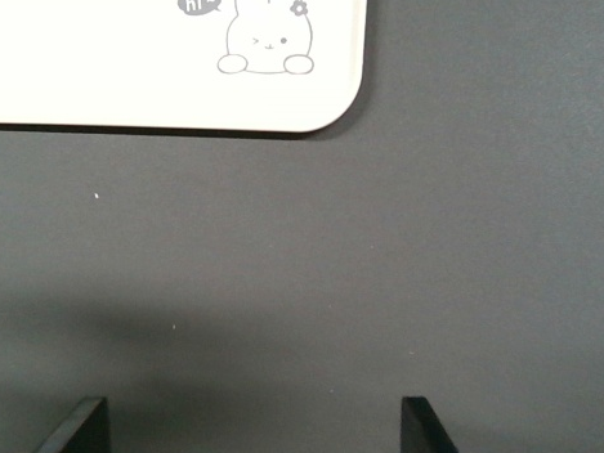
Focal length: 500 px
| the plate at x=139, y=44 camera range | 317 millimetres |
